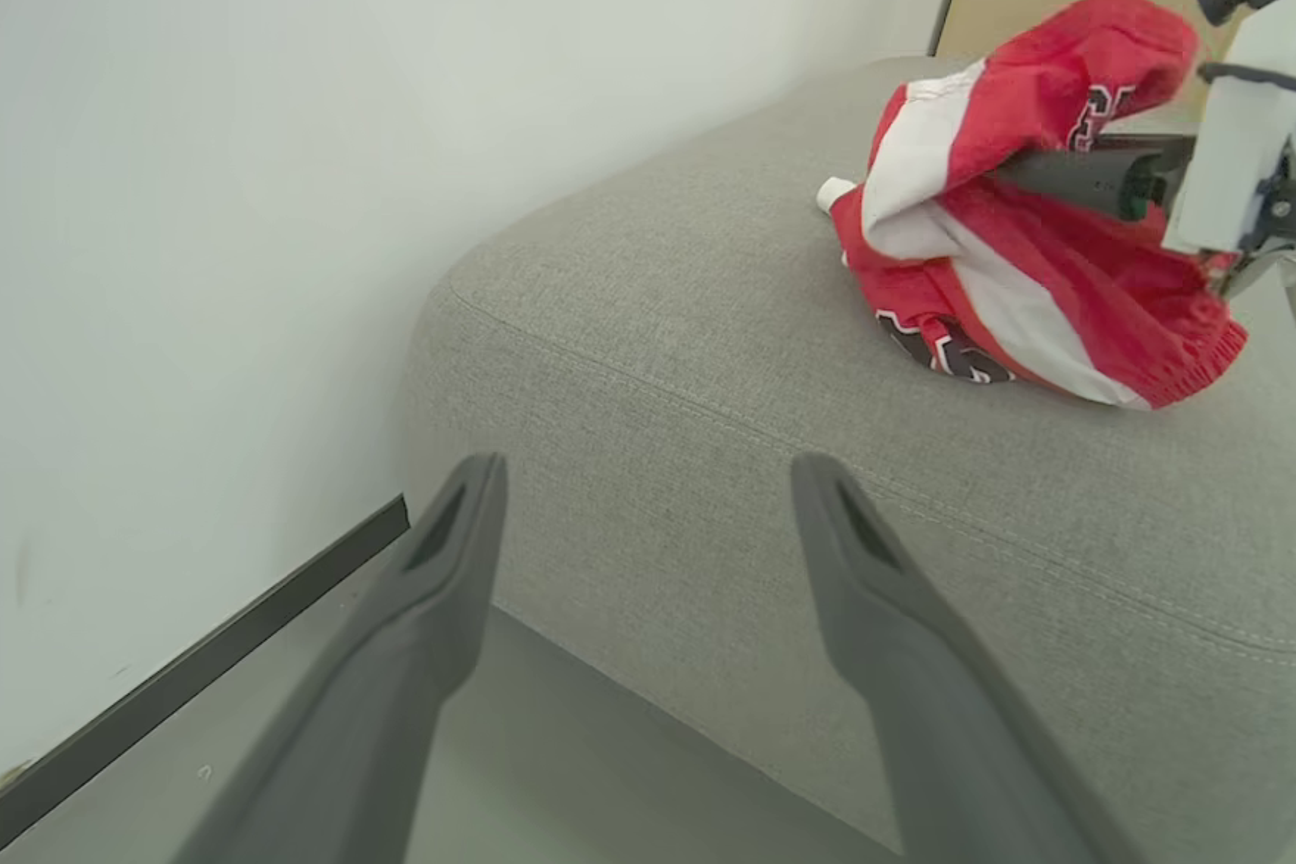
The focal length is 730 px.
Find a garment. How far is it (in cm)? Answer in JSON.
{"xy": [1021, 287], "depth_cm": 31.8}
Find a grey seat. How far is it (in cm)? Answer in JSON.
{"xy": [647, 351], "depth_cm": 38.0}
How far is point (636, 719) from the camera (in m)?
0.562
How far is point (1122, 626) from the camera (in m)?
0.290
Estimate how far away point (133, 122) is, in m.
0.355
